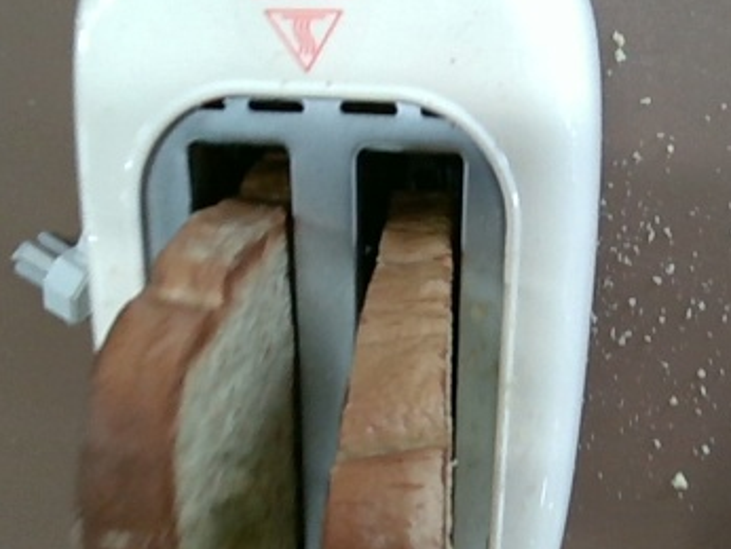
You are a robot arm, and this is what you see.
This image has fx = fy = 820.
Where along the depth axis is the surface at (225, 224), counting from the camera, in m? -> 0.191m
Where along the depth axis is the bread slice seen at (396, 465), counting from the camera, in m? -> 0.123m
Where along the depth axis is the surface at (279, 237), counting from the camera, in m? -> 0.201m
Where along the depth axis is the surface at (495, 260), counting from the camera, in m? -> 0.193m
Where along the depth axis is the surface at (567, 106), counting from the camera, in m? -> 0.183m
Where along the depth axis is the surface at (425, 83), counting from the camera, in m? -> 0.184m
